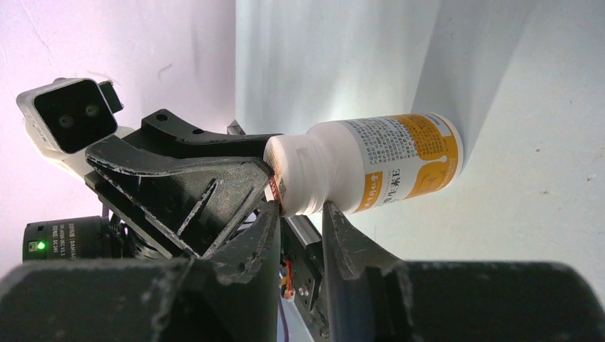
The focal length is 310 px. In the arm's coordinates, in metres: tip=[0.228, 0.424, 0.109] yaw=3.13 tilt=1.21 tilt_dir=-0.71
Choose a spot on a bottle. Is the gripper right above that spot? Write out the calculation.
Bottle: at (364, 163)
Going straight down, the gripper lands at: (303, 207)
Offset right in the image ≈ 0.011 m
Offset up in the image ≈ 0.021 m
Image right, in the arm's axes = (cos(yaw), sin(yaw)) = (cos(3.13), sin(3.13)) = (-1.000, 0.012)
Image up, in the arm's axes = (-sin(yaw), cos(yaw)) = (-0.012, -1.000)
Move = offset right × image right + offset up × image up = 0.011 × (-1.000, 0.012) + 0.021 × (-0.012, -1.000) = (-0.011, -0.021) m
Target = tip + move = (0.228, 0.424) + (-0.011, -0.021) = (0.217, 0.403) m
Distance to move = √((-0.011)² + (-0.021)²) = 0.024 m
Lined up (within 0.02 m)? 0.024 ≥ 0.02, so no
